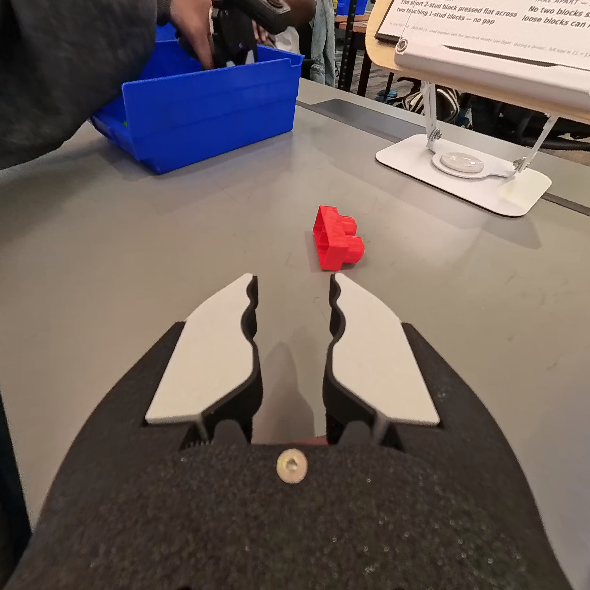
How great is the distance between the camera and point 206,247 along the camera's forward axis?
0.26m

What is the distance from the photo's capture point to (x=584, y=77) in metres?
0.20

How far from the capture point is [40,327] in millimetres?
195

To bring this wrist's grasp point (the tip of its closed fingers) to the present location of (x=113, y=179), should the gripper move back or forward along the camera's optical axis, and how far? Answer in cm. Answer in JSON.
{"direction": "forward", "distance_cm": 19.1}

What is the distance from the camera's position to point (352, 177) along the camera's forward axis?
363 millimetres

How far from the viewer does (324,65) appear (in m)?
1.17

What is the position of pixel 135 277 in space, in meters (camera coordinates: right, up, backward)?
(-0.149, 0.016, -0.230)

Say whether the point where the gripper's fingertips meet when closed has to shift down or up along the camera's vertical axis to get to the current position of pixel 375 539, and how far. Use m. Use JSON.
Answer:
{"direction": "down", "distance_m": 0.050}

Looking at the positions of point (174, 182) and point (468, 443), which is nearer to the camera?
point (468, 443)

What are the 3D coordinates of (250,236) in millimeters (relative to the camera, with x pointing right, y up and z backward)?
(-49, 64, -273)

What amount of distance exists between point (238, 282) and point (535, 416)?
0.705 ft

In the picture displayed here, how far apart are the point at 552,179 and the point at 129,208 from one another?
60.5cm

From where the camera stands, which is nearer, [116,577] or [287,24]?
[116,577]

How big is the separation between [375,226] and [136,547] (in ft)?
1.00

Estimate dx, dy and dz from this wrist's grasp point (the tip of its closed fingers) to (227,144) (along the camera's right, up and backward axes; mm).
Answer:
(-105, 226, -245)

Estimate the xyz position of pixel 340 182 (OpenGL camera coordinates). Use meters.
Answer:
(0.066, 0.162, -0.355)

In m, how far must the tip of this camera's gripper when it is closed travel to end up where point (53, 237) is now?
0.28

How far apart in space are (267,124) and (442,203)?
30.6 centimetres

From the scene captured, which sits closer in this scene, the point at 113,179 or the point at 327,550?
the point at 327,550

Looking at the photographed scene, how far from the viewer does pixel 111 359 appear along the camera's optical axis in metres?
0.18

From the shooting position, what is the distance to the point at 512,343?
201mm

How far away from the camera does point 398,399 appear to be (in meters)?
0.07

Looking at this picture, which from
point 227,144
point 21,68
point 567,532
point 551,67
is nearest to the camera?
point 567,532

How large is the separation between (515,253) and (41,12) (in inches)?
21.01

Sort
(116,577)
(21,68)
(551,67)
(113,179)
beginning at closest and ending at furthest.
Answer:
1. (116,577)
2. (551,67)
3. (21,68)
4. (113,179)

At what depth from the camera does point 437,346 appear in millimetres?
198

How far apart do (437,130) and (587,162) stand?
2984mm
